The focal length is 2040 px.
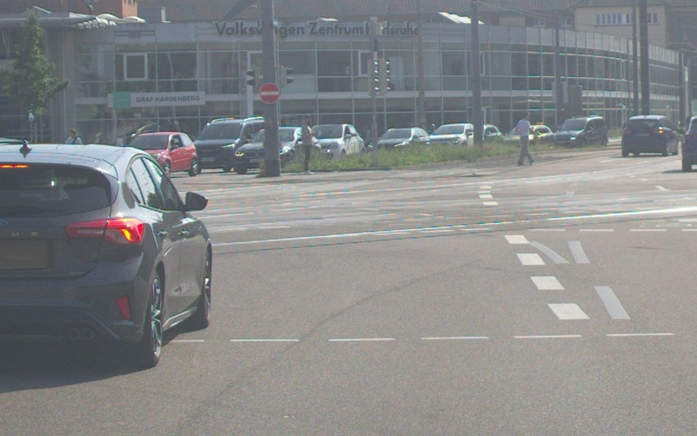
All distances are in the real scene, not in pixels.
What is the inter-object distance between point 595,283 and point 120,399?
9401 millimetres

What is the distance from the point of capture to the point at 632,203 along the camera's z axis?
34.4 m

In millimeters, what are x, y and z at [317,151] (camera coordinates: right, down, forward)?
(-968, -2060, 63963)

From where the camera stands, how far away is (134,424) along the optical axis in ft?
35.3

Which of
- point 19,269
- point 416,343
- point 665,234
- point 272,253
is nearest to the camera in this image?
point 19,269

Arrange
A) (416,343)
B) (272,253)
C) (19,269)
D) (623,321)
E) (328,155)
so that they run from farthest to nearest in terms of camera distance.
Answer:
(328,155) → (272,253) → (623,321) → (416,343) → (19,269)

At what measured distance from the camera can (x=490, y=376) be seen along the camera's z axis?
42.2 feet

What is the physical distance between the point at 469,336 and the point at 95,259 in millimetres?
4042

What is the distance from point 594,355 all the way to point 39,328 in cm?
401

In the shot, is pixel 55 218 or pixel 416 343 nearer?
pixel 55 218

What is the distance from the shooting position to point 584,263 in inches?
880

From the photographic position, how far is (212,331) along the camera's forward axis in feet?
50.6

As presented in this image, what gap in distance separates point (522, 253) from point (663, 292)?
4.81 m

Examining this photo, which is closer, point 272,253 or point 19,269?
point 19,269

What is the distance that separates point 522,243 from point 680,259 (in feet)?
9.12

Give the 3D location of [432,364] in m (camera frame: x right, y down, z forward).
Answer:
(0.56, 0.96, 13.47)

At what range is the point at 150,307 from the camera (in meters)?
12.3

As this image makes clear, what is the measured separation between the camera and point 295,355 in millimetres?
14069

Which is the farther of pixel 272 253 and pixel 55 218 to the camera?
pixel 272 253

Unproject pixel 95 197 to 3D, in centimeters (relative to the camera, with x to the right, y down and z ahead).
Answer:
(-152, -13, 1233)

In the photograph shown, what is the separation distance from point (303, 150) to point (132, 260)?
175 feet

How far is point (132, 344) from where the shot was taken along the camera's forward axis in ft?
40.4

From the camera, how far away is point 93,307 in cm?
1222
